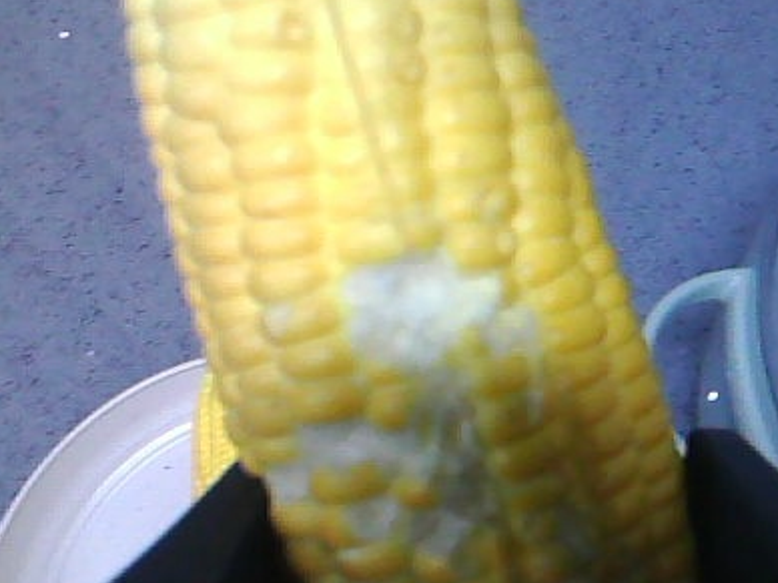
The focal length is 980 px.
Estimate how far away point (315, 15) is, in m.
0.086
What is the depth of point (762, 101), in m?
0.483
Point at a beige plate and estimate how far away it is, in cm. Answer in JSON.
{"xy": [113, 485], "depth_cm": 40.5}
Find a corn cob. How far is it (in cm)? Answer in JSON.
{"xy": [406, 291], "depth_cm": 8.7}
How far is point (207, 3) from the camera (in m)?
0.087
